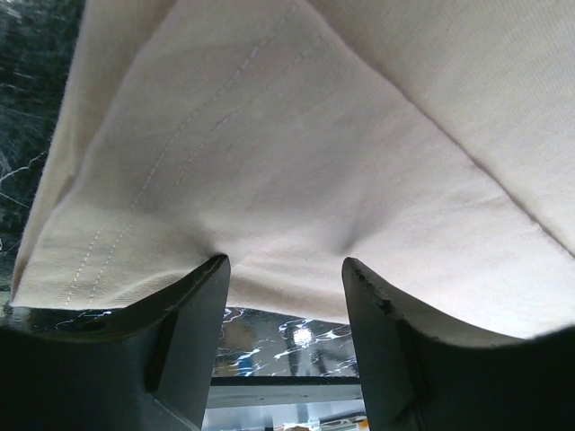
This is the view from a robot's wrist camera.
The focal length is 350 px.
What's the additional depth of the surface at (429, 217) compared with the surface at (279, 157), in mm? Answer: 39mm.
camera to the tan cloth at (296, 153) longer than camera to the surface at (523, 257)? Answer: No.
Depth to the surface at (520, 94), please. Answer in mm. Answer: 92mm.
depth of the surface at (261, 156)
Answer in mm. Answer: 98mm.
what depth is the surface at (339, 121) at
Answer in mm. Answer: 93mm.
